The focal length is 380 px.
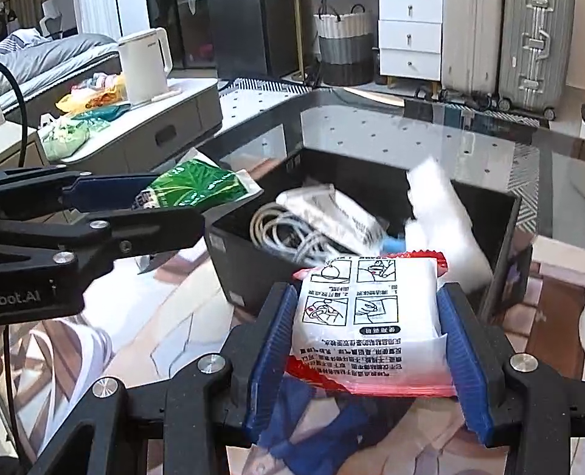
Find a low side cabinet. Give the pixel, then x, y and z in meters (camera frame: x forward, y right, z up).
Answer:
(148, 127), at (0.968, -0.417, 0.293)

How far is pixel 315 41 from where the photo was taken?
2266 millimetres

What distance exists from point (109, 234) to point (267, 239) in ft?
0.464

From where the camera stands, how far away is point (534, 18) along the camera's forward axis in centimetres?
122.3

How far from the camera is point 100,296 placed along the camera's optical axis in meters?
0.298

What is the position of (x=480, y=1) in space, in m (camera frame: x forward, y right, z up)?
(1.336, 0.844, 1.117)

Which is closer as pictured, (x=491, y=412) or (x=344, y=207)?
(x=491, y=412)

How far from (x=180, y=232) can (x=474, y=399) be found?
126 millimetres

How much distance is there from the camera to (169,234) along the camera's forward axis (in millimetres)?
151

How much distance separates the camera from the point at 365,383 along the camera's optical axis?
10.9 centimetres

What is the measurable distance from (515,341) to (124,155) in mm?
973

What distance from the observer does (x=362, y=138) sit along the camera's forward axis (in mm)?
480

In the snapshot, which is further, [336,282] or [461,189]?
[461,189]

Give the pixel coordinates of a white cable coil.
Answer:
[282, 228]

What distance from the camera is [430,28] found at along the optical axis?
5.185 feet

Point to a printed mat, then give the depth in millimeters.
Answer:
(179, 328), 265 millimeters

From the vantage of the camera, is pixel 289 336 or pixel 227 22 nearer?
pixel 289 336

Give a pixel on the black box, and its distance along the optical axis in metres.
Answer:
[252, 249], 0.212 metres

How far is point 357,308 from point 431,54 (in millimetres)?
1944

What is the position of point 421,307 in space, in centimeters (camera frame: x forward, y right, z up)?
(11.3, 4.0, -2.3)

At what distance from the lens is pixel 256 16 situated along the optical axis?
2.024m
